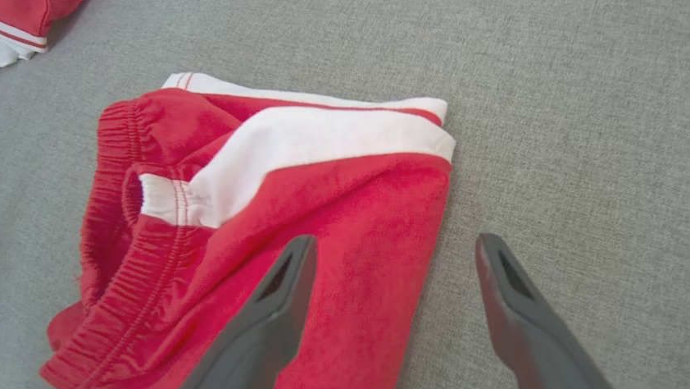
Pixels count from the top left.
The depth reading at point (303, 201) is 13.7 centimetres.
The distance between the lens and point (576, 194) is 13.7 centimetres.
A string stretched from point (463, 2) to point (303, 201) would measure 13.2 centimetres.
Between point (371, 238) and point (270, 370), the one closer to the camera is point (270, 370).
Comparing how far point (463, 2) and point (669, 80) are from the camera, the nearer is point (669, 80).
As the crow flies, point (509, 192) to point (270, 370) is 11.0 centimetres.
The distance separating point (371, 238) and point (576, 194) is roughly 7.8 centimetres.
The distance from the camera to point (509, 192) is 14.8 centimetres.
